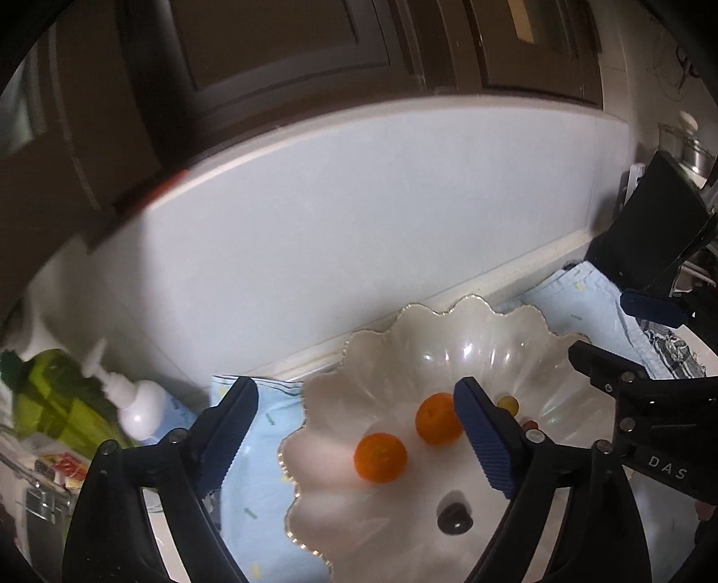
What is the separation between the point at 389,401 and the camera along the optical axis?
0.836 ft

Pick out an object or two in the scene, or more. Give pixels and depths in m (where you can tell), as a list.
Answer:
- white scalloped bowl (395,332): 0.267 m
- white pump bottle (134,403): 0.167 m
- green bottle (59,398)

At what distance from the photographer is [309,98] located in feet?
0.805

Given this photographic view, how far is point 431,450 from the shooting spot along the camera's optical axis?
21.8 cm

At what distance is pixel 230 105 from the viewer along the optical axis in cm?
22.6

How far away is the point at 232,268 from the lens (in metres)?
0.195

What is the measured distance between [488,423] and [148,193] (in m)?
0.251

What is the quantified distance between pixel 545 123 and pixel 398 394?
0.330 metres

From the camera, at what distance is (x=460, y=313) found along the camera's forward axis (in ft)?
0.858

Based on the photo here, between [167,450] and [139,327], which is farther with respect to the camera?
[139,327]

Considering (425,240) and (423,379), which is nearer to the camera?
(425,240)

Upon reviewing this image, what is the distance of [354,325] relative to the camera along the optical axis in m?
0.276

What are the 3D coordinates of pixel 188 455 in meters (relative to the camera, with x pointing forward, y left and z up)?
(0.061, 0.049, -0.044)

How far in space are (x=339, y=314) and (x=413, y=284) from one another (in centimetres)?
7.8

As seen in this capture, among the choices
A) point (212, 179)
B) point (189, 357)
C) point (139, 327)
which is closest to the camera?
point (212, 179)

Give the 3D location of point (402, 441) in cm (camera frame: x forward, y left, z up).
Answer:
(23.0, -4.3, -12.6)

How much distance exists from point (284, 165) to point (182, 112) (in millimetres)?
199

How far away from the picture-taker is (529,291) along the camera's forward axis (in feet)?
1.043
